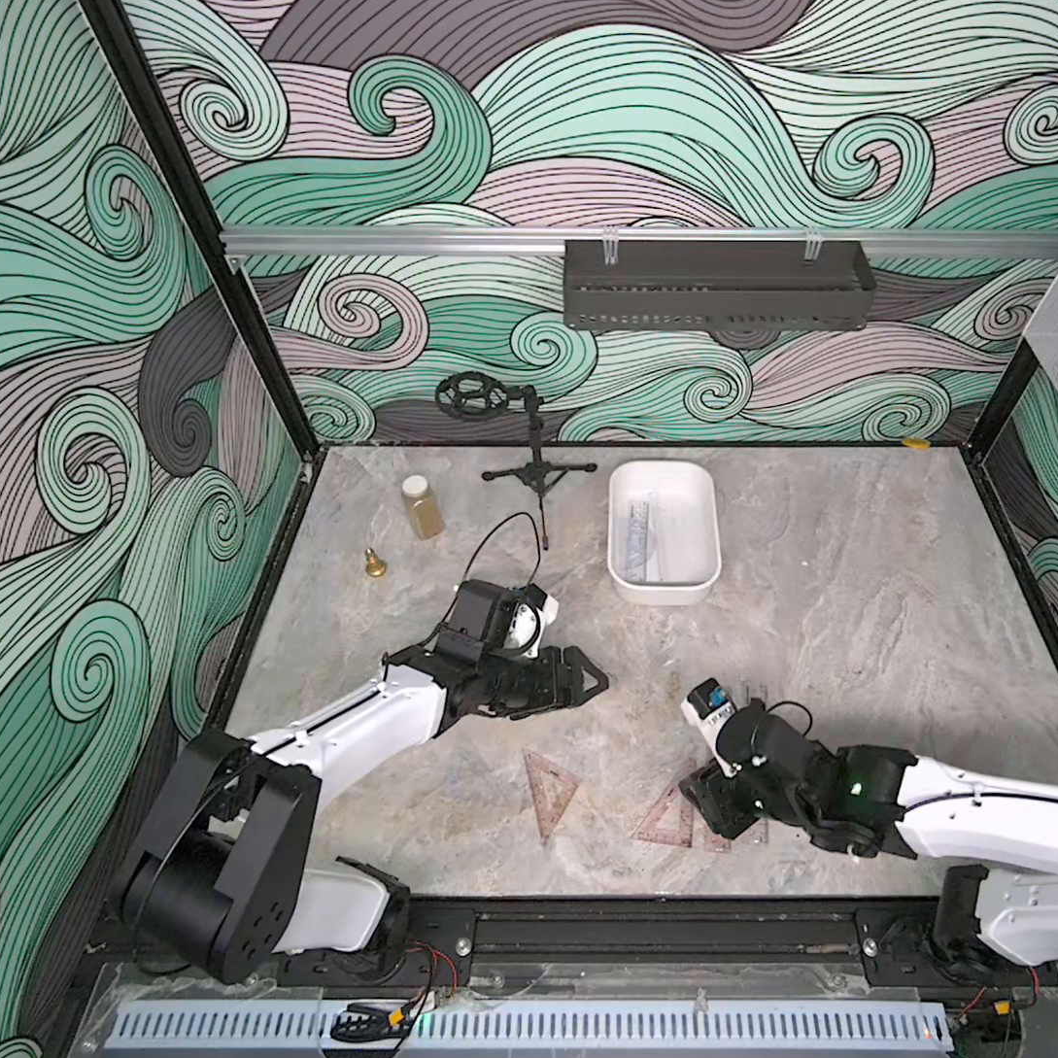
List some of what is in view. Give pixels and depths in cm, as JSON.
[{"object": "white plastic storage box", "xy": [665, 516], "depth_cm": 113.6}, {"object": "clear semicircle protractor", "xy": [639, 536], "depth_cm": 110.7}, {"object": "white slotted cable duct", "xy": [918, 1024], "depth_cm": 70.6}, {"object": "spice jar with white lid", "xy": [426, 522], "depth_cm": 108.7}, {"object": "black tripod headphone stand", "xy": [473, 395], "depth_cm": 95.5}, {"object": "pink set square", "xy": [553, 790], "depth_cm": 85.6}]
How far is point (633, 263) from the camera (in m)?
0.97
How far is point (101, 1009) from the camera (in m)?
0.71
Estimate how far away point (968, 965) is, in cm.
63.7
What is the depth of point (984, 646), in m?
0.99
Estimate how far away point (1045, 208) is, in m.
0.95
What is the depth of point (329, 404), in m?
1.21
